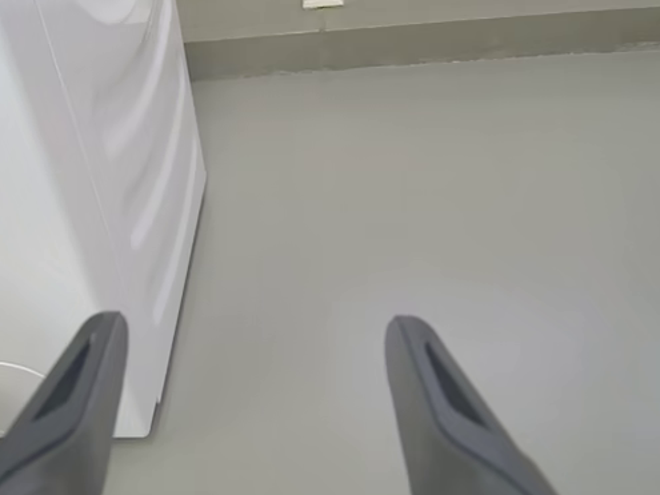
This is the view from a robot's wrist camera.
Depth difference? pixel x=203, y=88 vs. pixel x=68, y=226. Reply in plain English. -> It's 62.3 cm farther away.
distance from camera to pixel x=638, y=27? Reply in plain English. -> It's 102.5 cm away.
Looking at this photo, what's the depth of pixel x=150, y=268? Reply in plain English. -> About 55.7 cm from the camera.
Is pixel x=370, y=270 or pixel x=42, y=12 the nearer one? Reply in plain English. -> Pixel x=42, y=12, it seems.
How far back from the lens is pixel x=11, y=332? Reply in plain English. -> 45.3 cm.
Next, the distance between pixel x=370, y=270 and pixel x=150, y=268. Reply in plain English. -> 24.9 cm
